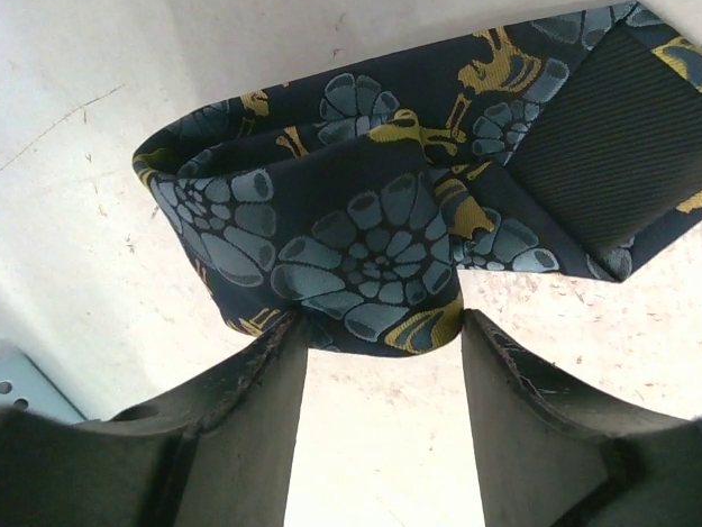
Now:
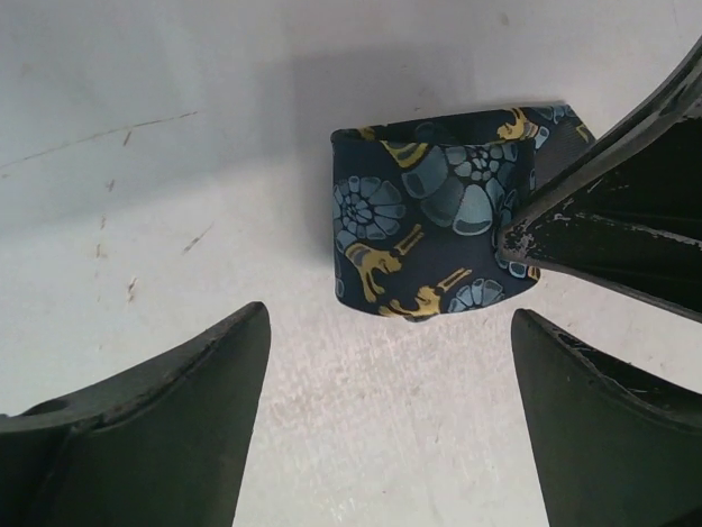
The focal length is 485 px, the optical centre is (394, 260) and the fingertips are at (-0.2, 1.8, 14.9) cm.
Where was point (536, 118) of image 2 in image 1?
[536, 45]
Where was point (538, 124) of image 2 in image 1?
[542, 55]
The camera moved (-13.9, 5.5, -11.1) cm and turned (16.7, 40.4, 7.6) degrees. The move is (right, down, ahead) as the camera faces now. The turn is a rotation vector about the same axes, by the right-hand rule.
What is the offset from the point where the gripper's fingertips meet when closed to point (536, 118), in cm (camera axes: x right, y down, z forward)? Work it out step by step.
In image 1: (536, 45)
Lens distortion: small
Without the rotation = (536, 45) rotated by (-16.7, -40.4, -7.6) degrees = (157, 202)
Shift in x = 157 - 536 = -379 px
Pixels from centre = 157 - 394 = -237 px
Depth = (focal length × move right - pixels from centre × move ahead) / shift = (485 × (-13.9) - (-237) × (-11.1)) / (-379) = (-6741.5 - 2630.7) / (-379) = -9372.2 / (-379) = 24.7 cm
Right of the camera = (x - centre x) × depth / focal length = (536 - 394) × 24.7 / 485 = 7.2 cm
Down from the camera = (y - centre y) × depth / focal length = (118 - 260) × 24.7 / 485 = -7.2 cm
From the fingertips = (right, down, depth) - fingertips = (7.2, -7.2, 24.7) - (-0.2, 1.8, 14.9) = (7.4, -9.0, 9.8) cm
Between the fingers? no
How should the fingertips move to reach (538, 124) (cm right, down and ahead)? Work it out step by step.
In image 1: (542, 55)
Lens distortion: small
Without the rotation = (542, 55) rotated by (-16.7, -40.4, -7.6) degrees = (165, 212)
Shift in x = 165 - 538 = -373 px
Pixels from centre = 165 - 394 = -229 px
Depth = (focal length × move right - pixels from centre × move ahead) / shift = (485 × (-13.9) - (-229) × (-11.1)) / (-373) = (-6741.5 - 2541.9) / (-373) = -9283.4 / (-373) = 24.9 cm
Right of the camera = (x - centre x) × depth / focal length = (538 - 394) × 24.9 / 485 = 7.4 cm
Down from the camera = (y - centre y) × depth / focal length = (124 - 260) × 24.9 / 485 = -7.0 cm
From the fingertips = (right, down, depth) - fingertips = (7.4, -7.0, 24.9) - (-0.2, 1.8, 14.9) = (7.6, -8.8, 10.0) cm
Between the fingers? no
